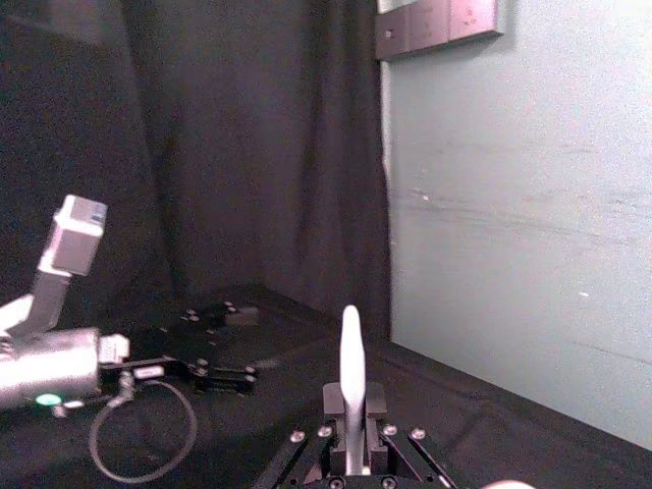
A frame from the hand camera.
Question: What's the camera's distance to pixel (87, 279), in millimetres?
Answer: It's roughly 738 mm from the lens.

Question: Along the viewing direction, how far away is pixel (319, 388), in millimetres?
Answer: 508 mm, roughly.

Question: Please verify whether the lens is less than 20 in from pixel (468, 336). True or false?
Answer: False

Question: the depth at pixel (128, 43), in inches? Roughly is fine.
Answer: Roughly 27 in.

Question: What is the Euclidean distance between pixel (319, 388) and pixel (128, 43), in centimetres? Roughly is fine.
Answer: I get 66 cm.

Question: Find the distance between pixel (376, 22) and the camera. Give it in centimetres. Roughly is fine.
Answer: The depth is 85 cm.

